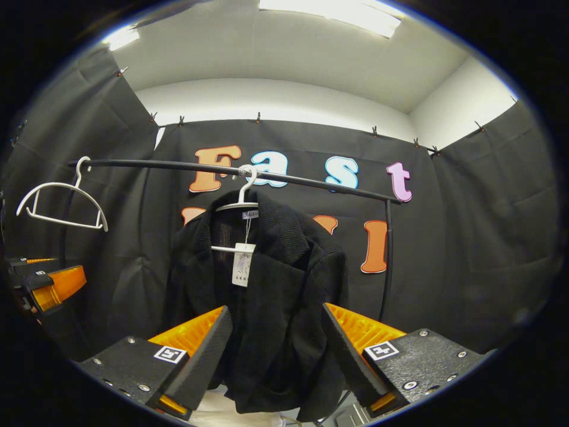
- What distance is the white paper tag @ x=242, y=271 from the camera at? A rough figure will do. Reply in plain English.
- Estimated at 35 cm.
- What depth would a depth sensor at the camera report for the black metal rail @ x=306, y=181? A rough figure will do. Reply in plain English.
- 44 cm from the camera.
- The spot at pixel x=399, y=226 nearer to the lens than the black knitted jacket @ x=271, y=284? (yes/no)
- no
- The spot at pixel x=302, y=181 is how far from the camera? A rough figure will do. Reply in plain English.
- The camera is 44 cm from the spot at pixel x=302, y=181.
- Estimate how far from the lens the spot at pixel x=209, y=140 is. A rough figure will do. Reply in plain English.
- Maybe 109 cm.
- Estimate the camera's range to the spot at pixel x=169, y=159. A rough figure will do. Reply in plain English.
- About 105 cm from the camera.
